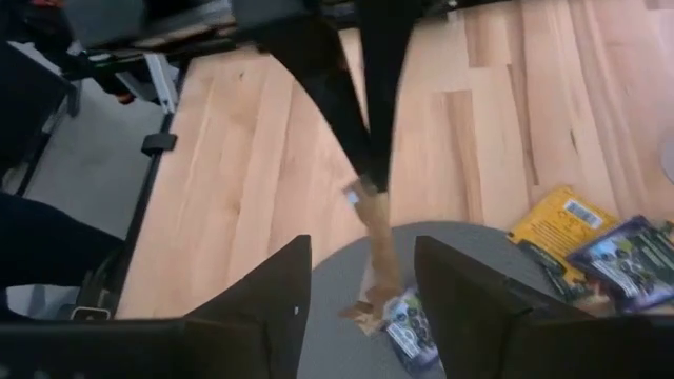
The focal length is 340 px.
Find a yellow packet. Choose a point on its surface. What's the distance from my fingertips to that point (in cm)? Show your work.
Where the fingertips would meet: pixel (367, 249), depth ≈ 10.9 cm
Yellow packet: pixel (565, 221), depth ≈ 30.5 cm
Forward = object depth - fingertip depth = 30.5 - 10.9 = 19.6 cm
Right of the fingertips ≈ 19.8 cm
Down from the fingertips ≈ 0.9 cm
Distance = √(forward² + right² + down²) = √(19.6² + 19.8² + 0.9²) = 27.9 cm
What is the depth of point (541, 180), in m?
0.333
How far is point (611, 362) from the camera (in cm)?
4.1
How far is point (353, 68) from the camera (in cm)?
45.4
